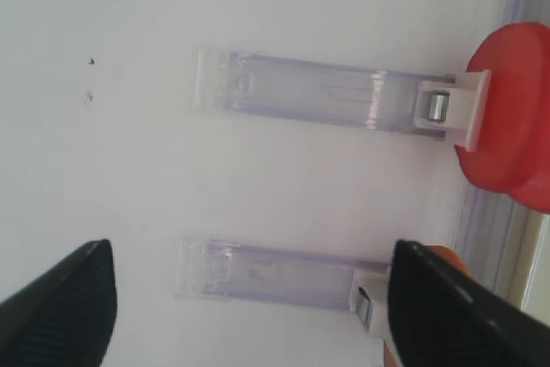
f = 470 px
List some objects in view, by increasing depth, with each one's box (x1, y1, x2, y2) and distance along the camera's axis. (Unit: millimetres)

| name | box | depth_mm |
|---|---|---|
| white plastic slider block | [413, 71, 491, 151] | 230 |
| clear plastic slider track | [196, 48, 455, 139] | 270 |
| clear plastic slider track | [177, 238, 389, 311] | 289 |

